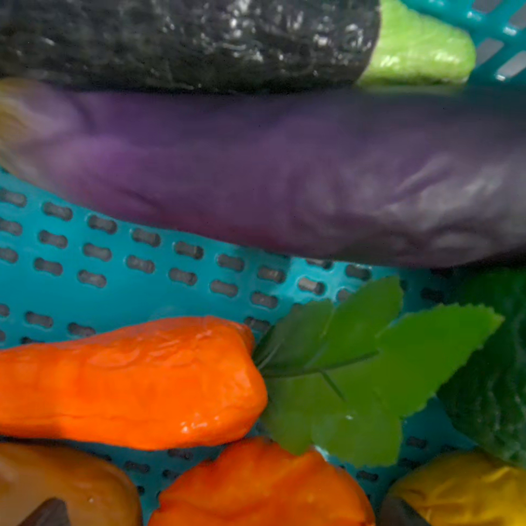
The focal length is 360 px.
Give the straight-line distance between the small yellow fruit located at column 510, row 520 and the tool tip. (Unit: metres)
0.084
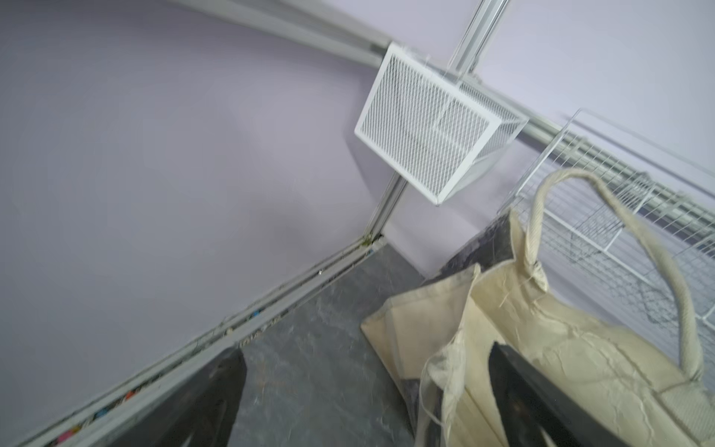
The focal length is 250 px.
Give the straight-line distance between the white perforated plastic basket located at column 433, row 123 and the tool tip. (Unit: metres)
0.236
